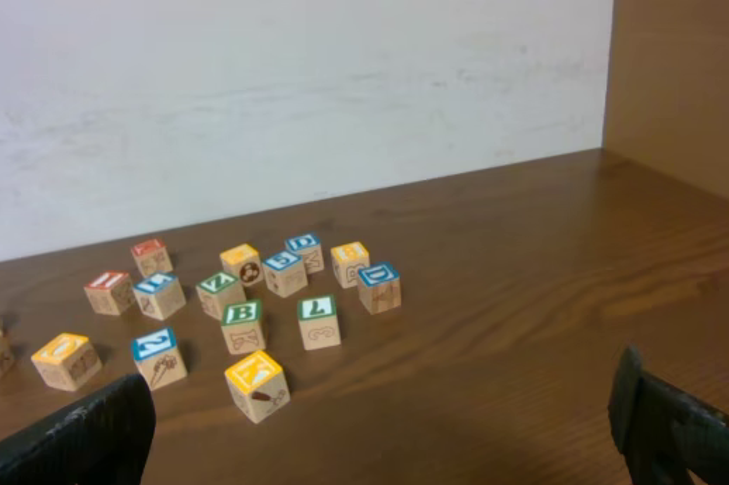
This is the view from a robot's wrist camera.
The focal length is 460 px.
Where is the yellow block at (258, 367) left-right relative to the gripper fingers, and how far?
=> left 8.2 cm
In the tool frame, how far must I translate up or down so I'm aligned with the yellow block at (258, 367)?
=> down 13.0 cm
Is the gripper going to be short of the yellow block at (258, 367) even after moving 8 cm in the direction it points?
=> yes
